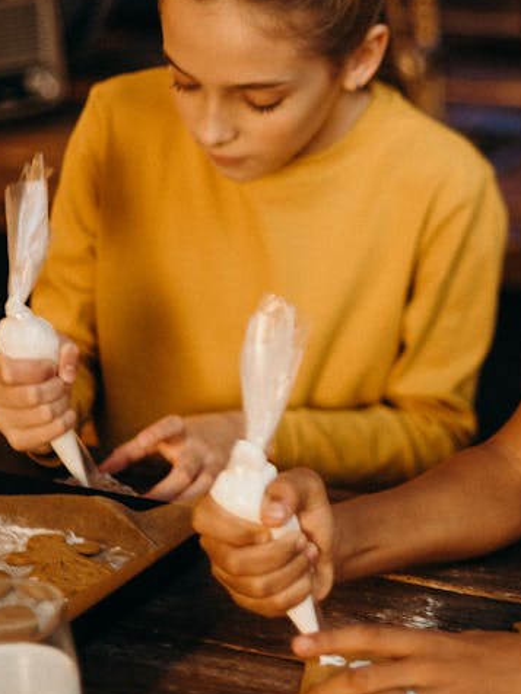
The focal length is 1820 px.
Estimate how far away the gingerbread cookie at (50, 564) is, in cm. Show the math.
Endpoints: (26, 543), (99, 580)
Actual span ≈ 6.6 cm
Apparent span = √((99 - 26)² + (580 - 543)²) = 82 px
Depth = focal length × actual span / apparent span = 1820 × 6.6 / 82 = 146.5 cm
